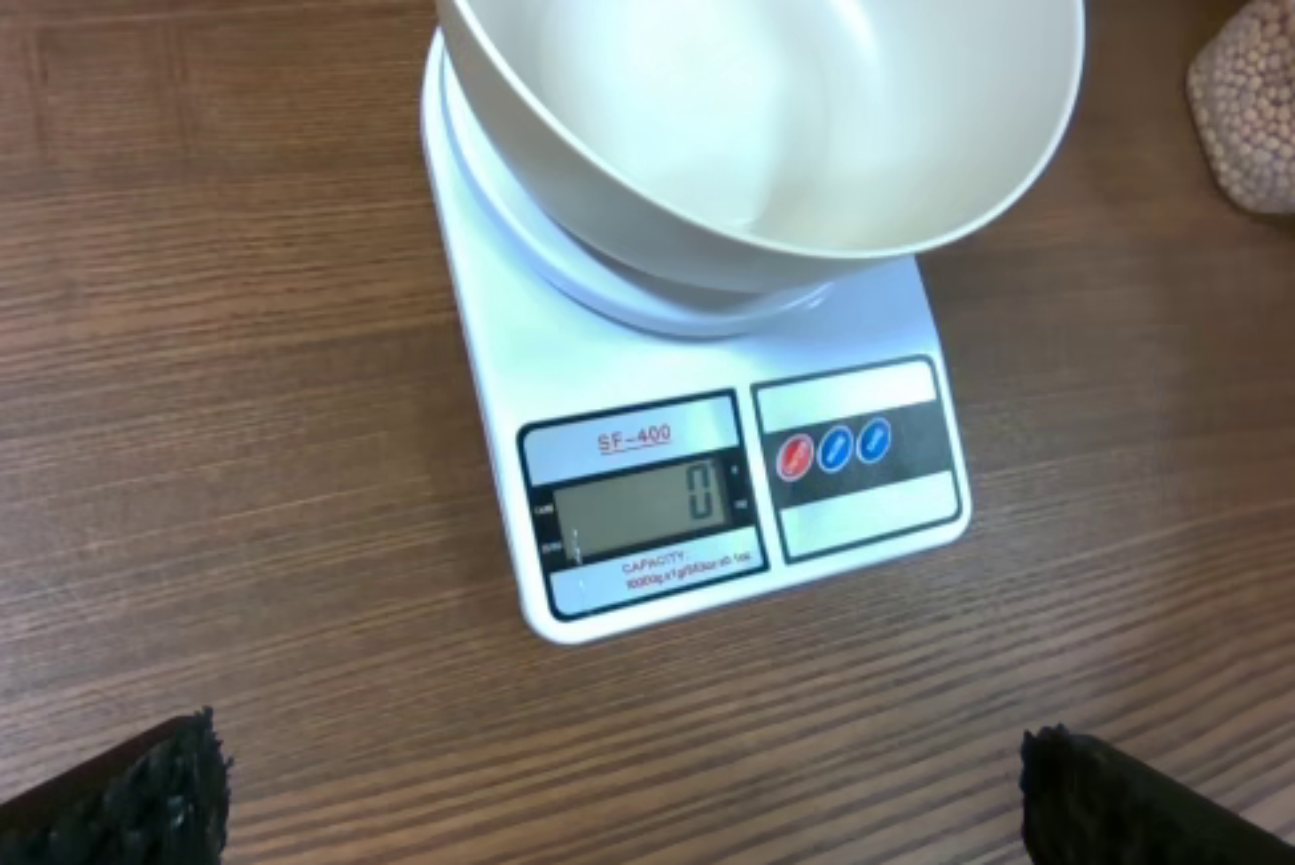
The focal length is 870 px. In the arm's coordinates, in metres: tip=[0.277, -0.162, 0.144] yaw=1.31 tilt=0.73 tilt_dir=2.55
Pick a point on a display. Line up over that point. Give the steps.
Display: at (658, 504)
Going straight down, the gripper lands at: (487, 707)
Error right in the picture ≈ 0.044 m
Error up in the picture ≈ 0.057 m
Picture right, in the arm's axes = (cos(yaw), sin(yaw)) = (cos(1.31), sin(1.31)) = (0.258, 0.966)
Picture up, in the arm's axes = (-sin(yaw), cos(yaw)) = (-0.966, 0.258)
Move = error right * picture right + error up * picture up = 0.044 * (0.258, 0.966) + 0.057 * (-0.966, 0.258) = (-0.044, 0.057) m
New position = tip + move = (0.277, -0.162) + (-0.044, 0.057) = (0.233, -0.105) m
Distance to move = sqrt((-0.044)^2 + 0.057^2) = 0.072 m
Already lined up (within 0.02 m)? 0.072 >= 0.02, so no
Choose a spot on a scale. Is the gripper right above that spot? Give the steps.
Scale: at (724, 424)
Going straight down, the gripper lands at: (487, 707)
Error right in the picture ≈ 0.064 m
Error up in the picture ≈ 0.082 m
Picture right, in the arm's axes = (cos(yaw), sin(yaw)) = (cos(1.31), sin(1.31)) = (0.258, 0.966)
Picture up, in the arm's axes = (-sin(yaw), cos(yaw)) = (-0.966, 0.258)
Move = error right * picture right + error up * picture up = 0.064 * (0.258, 0.966) + 0.082 * (-0.966, 0.258) = (-0.063, 0.083) m
New position = tip + move = (0.277, -0.162) + (-0.063, 0.083) = (0.214, -0.079) m
Distance to move = sqrt((-0.063)^2 + 0.083^2) = 0.104 m
Lined up (within 0.02 m)? 0.104 >= 0.02, so no
